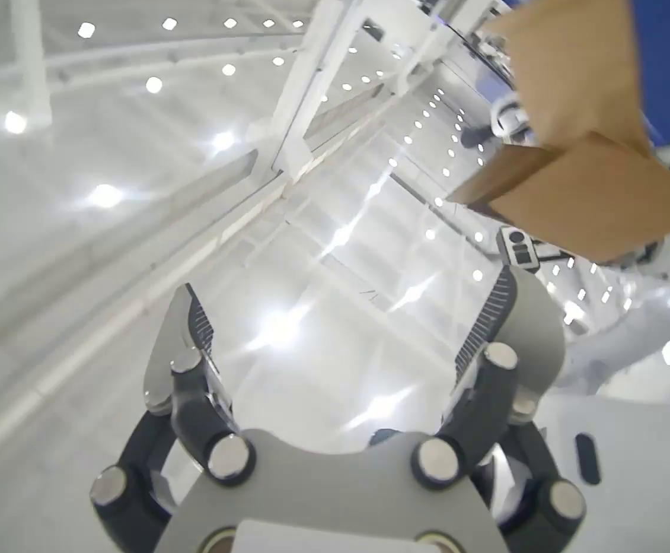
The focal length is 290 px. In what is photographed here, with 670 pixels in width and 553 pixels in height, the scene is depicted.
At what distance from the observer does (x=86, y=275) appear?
2804 mm

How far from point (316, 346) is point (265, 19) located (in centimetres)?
633.7

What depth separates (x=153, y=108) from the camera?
12.397 feet

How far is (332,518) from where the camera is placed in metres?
0.050

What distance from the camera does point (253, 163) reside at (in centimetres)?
472.0

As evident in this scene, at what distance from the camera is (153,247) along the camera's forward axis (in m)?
3.222

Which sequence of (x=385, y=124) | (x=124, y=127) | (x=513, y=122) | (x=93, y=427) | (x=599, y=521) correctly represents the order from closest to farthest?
1. (x=599, y=521)
2. (x=513, y=122)
3. (x=93, y=427)
4. (x=124, y=127)
5. (x=385, y=124)

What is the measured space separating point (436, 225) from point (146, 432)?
19.452 feet

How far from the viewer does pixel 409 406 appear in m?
3.641

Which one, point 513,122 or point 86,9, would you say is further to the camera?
point 86,9

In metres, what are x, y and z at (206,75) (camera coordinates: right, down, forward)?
(-2.146, -3.392, 4.382)

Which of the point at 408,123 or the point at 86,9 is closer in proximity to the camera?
the point at 86,9

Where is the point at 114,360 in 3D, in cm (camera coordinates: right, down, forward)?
(-229.5, 88.0, 281.7)

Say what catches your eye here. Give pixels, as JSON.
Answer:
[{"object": "carton", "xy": [581, 144]}]

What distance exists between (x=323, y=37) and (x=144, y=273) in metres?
4.518

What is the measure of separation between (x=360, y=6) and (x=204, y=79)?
9.078 feet

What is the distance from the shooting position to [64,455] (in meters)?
2.321

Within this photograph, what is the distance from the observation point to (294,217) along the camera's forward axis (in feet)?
14.803
